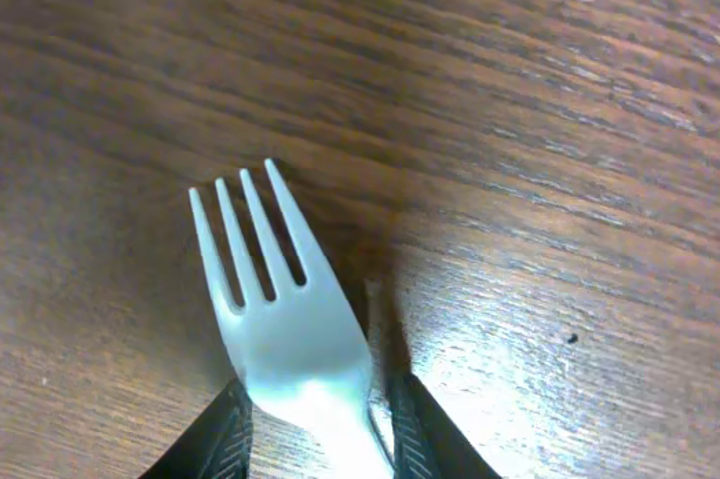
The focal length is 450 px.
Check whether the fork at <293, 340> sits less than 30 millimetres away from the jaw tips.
yes
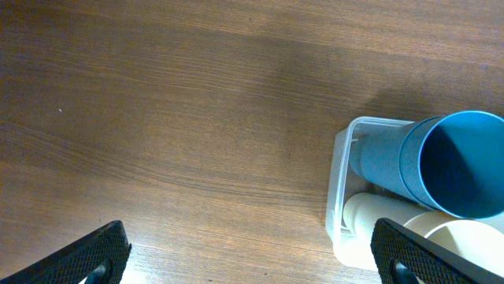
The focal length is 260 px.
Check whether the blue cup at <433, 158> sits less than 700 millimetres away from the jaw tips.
yes
